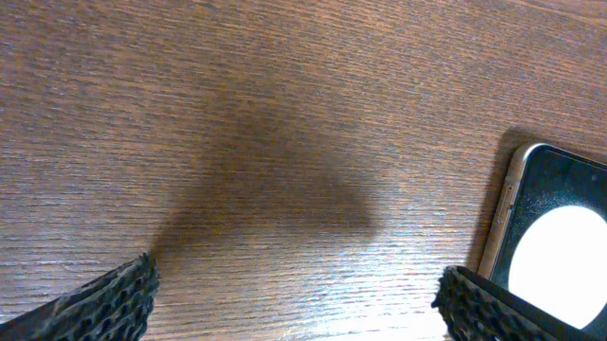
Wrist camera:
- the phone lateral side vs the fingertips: right
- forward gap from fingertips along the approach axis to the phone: 1.2 inches
